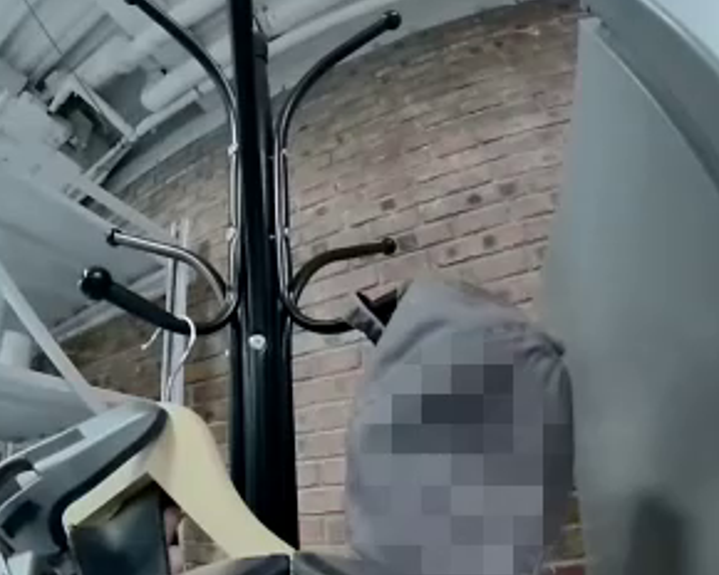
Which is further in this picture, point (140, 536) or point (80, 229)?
point (80, 229)

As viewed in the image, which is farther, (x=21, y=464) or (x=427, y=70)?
(x=427, y=70)

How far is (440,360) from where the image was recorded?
7.22 inches

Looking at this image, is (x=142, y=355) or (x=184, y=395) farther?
(x=142, y=355)

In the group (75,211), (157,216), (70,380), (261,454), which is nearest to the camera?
(261,454)

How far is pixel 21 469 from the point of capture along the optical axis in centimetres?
13.1

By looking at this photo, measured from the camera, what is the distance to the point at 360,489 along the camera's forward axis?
166 mm

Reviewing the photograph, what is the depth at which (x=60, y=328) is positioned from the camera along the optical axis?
1188 millimetres

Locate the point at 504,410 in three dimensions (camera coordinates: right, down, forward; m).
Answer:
(0.071, 0.056, 0.173)

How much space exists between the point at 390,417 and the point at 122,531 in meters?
0.165

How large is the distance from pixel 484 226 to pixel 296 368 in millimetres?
527

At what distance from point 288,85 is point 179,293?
88.2cm

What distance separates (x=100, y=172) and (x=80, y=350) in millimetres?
772

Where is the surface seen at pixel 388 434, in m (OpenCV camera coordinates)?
(0.015, 0.071, 0.173)

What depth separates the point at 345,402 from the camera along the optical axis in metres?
0.770

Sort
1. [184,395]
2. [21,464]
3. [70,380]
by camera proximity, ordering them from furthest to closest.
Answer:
[184,395]
[70,380]
[21,464]

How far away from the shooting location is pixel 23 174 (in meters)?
0.637

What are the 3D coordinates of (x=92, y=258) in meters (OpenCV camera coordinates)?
(-0.751, -0.115, 0.925)

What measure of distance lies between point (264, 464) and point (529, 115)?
1.023 m

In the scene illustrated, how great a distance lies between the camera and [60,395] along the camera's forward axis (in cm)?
59.8

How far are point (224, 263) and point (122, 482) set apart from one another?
37.74 inches

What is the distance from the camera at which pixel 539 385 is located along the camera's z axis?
174mm

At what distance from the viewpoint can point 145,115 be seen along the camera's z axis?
1335 mm
